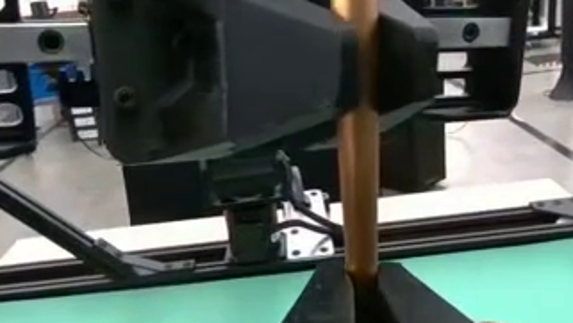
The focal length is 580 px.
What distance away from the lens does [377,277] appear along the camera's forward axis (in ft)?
0.32

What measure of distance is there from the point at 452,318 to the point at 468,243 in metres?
0.57

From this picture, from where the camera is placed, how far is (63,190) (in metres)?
3.47

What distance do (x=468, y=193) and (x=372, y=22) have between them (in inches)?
27.59

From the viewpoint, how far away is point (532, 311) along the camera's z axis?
505mm

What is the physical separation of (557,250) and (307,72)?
0.58 metres

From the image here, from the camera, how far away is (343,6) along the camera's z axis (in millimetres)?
91

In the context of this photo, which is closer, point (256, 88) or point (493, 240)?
point (256, 88)

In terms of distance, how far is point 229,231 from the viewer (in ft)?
2.08

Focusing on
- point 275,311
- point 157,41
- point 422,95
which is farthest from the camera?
point 275,311

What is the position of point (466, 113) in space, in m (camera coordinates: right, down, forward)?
(0.056, -0.015, 0.180)

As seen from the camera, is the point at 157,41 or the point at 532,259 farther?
the point at 532,259

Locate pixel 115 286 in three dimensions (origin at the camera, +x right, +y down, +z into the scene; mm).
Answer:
(-186, 136, 627)

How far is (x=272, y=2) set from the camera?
108 millimetres

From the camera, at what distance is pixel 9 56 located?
14.2 centimetres

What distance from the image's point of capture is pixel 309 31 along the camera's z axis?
0.321ft

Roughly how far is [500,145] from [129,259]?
3276 millimetres

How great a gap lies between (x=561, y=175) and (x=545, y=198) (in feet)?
8.32

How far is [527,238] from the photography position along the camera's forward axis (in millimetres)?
616

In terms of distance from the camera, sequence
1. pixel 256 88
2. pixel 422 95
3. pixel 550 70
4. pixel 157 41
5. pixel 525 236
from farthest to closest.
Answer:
pixel 550 70 → pixel 525 236 → pixel 157 41 → pixel 256 88 → pixel 422 95

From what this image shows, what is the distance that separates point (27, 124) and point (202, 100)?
0.05 m

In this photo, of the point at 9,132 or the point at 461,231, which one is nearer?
the point at 9,132

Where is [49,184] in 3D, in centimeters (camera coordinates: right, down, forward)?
(-145.1, 14.5, 357.5)
